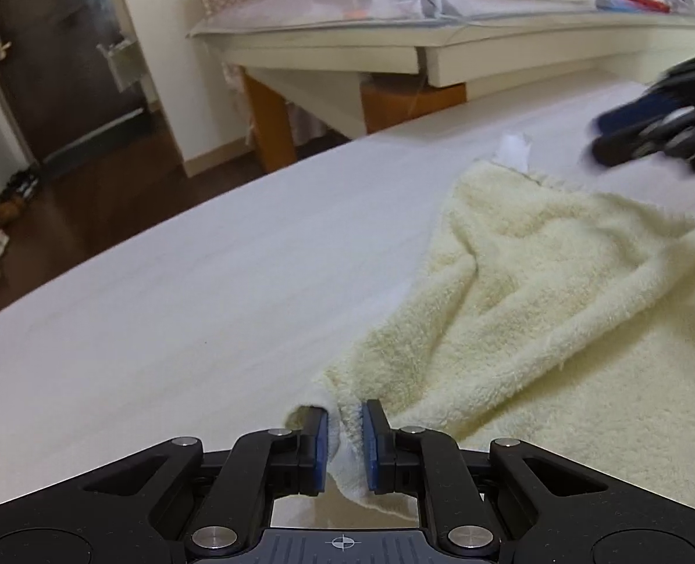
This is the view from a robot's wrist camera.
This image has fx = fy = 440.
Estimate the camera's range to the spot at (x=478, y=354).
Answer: Around 0.180 m
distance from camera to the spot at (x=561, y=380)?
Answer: Around 0.166 m
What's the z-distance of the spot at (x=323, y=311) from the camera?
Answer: Around 0.226 m
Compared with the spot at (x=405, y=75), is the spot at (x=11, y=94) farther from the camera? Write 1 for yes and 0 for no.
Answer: 1
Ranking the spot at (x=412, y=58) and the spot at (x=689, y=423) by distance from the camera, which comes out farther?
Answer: The spot at (x=412, y=58)
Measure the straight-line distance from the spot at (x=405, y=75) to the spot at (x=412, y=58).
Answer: Around 0.050 m
